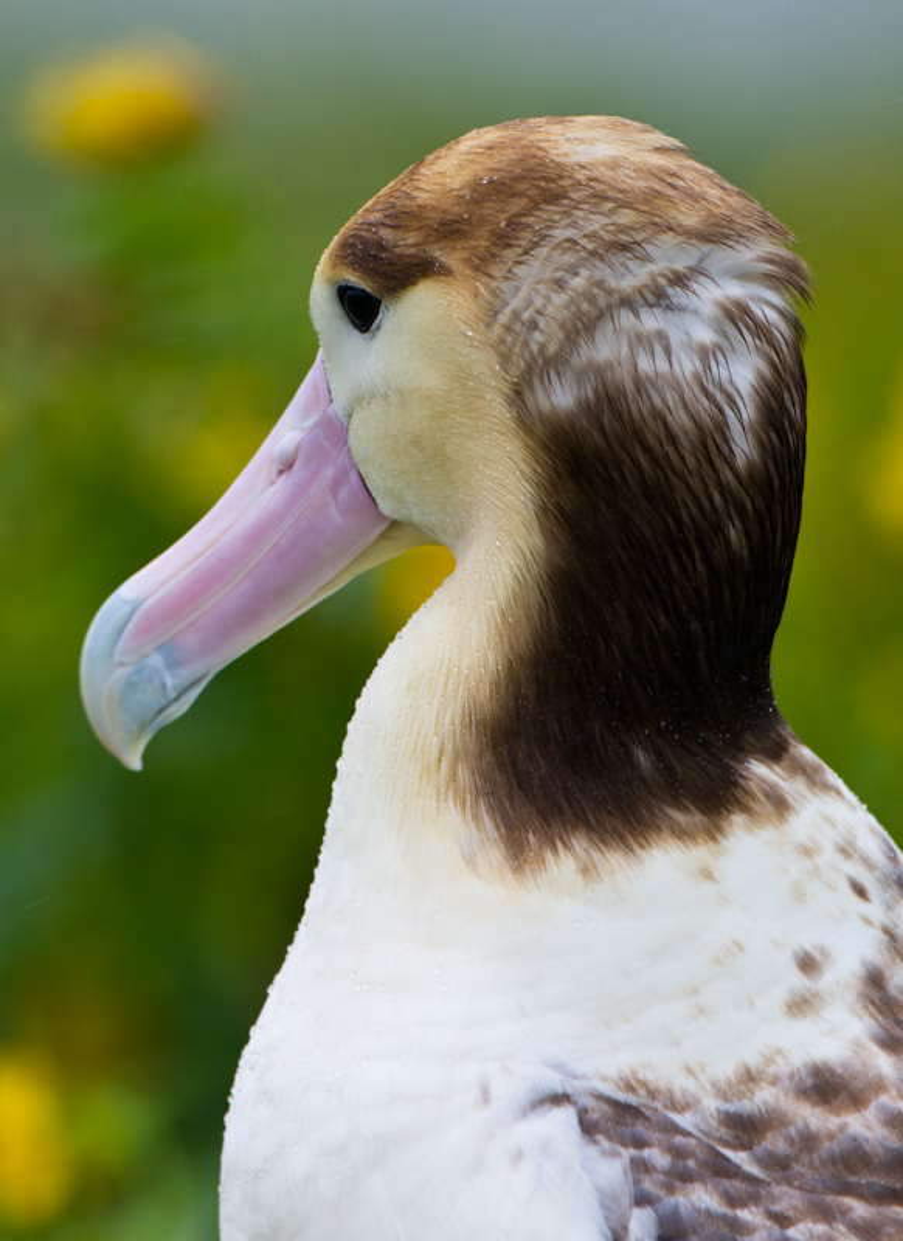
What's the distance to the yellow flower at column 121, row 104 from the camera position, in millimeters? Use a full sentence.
The range from the camera to the yellow flower at column 121, row 104 is 945 mm.
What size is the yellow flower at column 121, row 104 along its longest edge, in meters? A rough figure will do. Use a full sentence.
The physical length of the yellow flower at column 121, row 104 comes to roughly 0.07 m.
